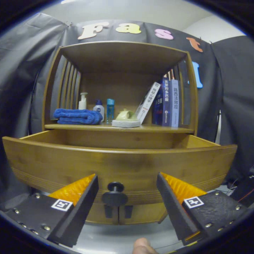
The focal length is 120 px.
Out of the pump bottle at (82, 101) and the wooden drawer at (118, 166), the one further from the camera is the pump bottle.
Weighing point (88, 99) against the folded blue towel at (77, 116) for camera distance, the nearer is the folded blue towel at (77, 116).
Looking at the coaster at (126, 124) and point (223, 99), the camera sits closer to the coaster at (126, 124).
